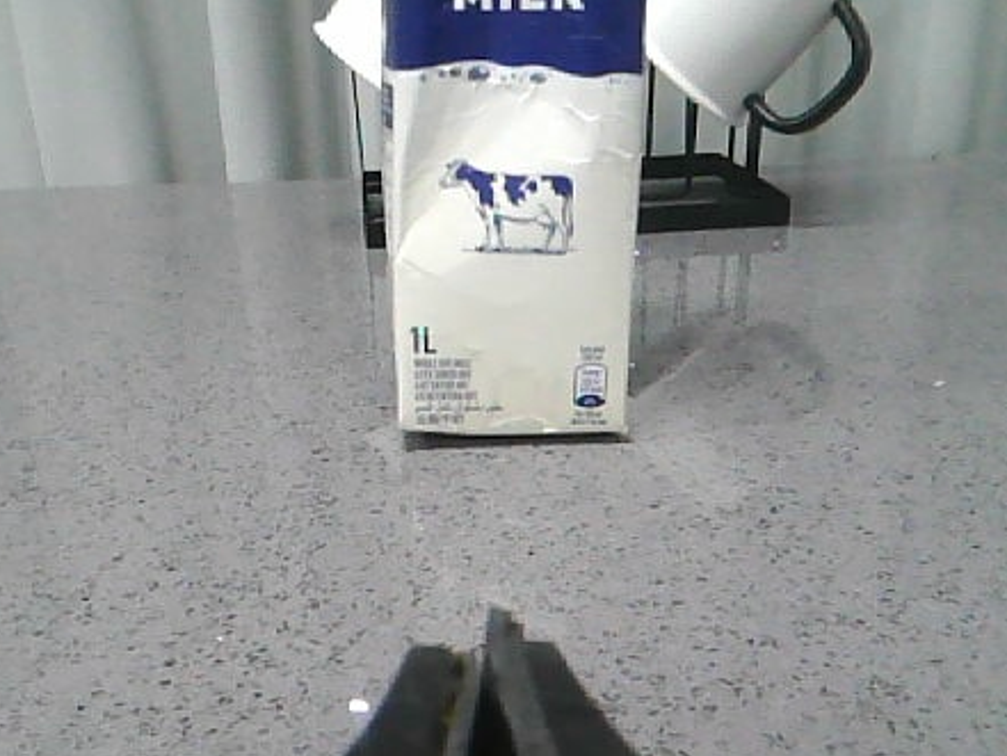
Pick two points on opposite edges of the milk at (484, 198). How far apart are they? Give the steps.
True span ≈ 7.3 cm
Edges: (387, 198), (635, 198)
Span in pixels = 635 - 387 = 248 px
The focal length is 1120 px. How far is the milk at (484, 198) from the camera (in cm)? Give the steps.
Depth = focal length × true span / span in pixels = 1120 × 7.3 / 248 = 33.0 cm
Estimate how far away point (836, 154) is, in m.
0.761
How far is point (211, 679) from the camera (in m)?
0.257
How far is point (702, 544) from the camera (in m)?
0.305
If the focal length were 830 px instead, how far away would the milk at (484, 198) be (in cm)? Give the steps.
Depth = focal length × true span / span in pixels = 830 × 7.3 / 248 = 24.4 cm
